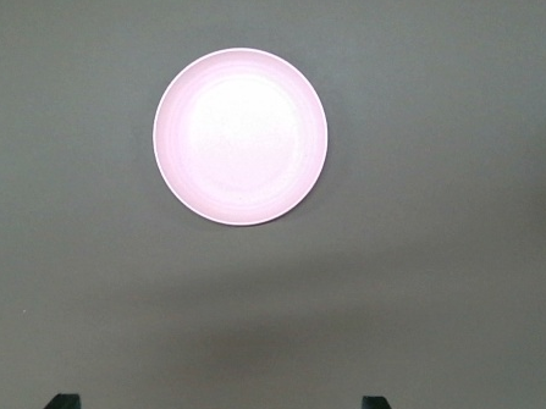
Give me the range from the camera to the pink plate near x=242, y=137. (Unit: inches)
approximately 22 in
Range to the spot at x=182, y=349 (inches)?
approximately 23 in
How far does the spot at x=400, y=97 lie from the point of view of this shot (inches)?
approximately 22 in
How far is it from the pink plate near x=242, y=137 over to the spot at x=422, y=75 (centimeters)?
approximately 22 cm
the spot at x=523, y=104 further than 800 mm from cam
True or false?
false
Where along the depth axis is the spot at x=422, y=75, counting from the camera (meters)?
approximately 0.56 m
